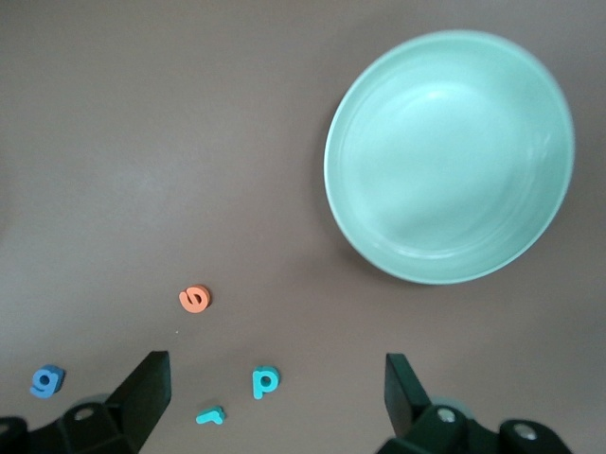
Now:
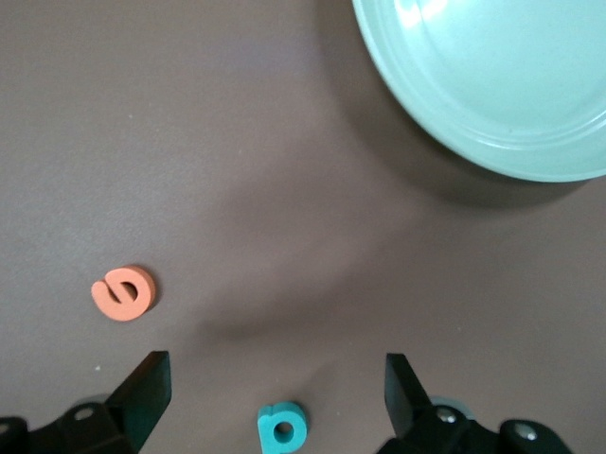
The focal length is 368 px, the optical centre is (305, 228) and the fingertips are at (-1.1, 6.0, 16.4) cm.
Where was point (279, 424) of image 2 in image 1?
[264, 377]
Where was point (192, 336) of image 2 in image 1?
[226, 324]
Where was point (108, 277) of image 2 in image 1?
[188, 290]
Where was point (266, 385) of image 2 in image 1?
[261, 355]
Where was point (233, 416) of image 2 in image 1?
[240, 368]
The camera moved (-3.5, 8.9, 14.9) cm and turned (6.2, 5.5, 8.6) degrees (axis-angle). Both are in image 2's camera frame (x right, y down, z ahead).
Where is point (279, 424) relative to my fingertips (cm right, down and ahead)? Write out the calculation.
Same point in image 1: (264, 377)
Lens distortion: small
Corrected for the turn = (264, 377) rotated by (-6.2, -5.5, -8.6) degrees = (252, 436)
Shift in x = 252 - 279 = -27 px
Pixels from centre = 252 - 305 = -53 px
Depth = (focal length × move right - pixels from centre × move ahead) / shift = (368 × (-3.5) - (-53) × 14.9) / (-27) = (-1288 - (-789.7)) / (-27) = -498.3 / (-27) = 18.5 cm
Right of the camera = (x - centre x) × depth / focal length = (279 - 305) × 18.5 / 368 = -1.3 cm
Down from the camera = (y - centre y) × depth / focal length = (424 - 228) × 18.5 / 368 = 9.9 cm
Offset = (right, down, depth) - fingertips = (-1.3, 9.9, 18.5) - (-1.1, 6.0, 16.4) = (-0.2, 3.9, 2.1) cm
Between the fingers? no
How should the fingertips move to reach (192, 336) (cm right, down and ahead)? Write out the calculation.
Same point in image 1: (226, 324)
Lens distortion: small
Corrected for the turn = (226, 324) rotated by (-6.2, -5.5, -8.6) degrees = (204, 385)
Shift in y = 385 - 336 = 49 px
Pixels from centre = 385 - 228 = 157 px
Depth = (focal length × move down - pixels from centre × move ahead) / shift = (368 × 8.9 - 157 × 14.9) / 49 = (3275.2 - 2339.3) / 49 = 935.9 / 49 = 19.1 cm
Right of the camera = (x - centre x) × depth / focal length = (192 - 305) × 19.1 / 368 = -5.9 cm
Down from the camera = (y - centre y) × depth / focal length = (336 - 228) × 19.1 / 368 = 5.6 cm
Offset = (right, down, depth) - fingertips = (-5.9, 5.6, 19.1) - (-1.1, 6.0, 16.4) = (-4.8, -0.4, 2.7) cm
Between the fingers? no
